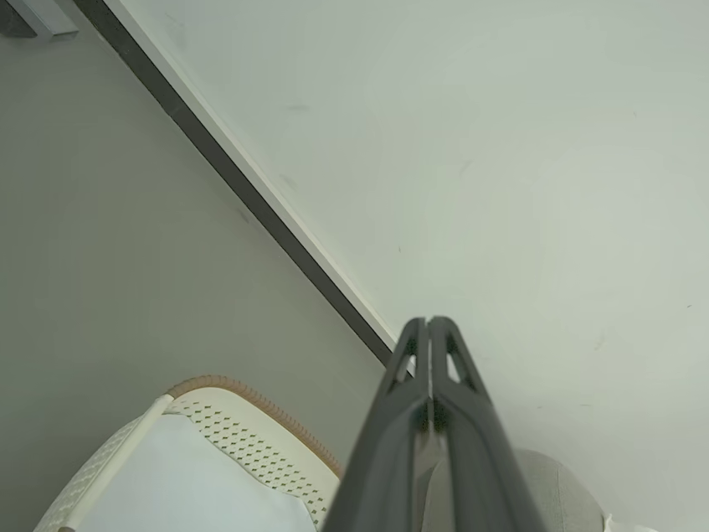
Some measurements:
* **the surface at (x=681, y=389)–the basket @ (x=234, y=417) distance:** 826mm.
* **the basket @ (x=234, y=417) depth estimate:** 460mm.
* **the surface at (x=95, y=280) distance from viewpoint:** 532mm.
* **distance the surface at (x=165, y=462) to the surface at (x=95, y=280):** 236mm.
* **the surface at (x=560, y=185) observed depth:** 595mm.
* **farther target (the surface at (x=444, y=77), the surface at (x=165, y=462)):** The surface at (x=444, y=77).
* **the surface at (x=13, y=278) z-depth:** 468mm.
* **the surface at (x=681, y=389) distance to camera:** 705mm.
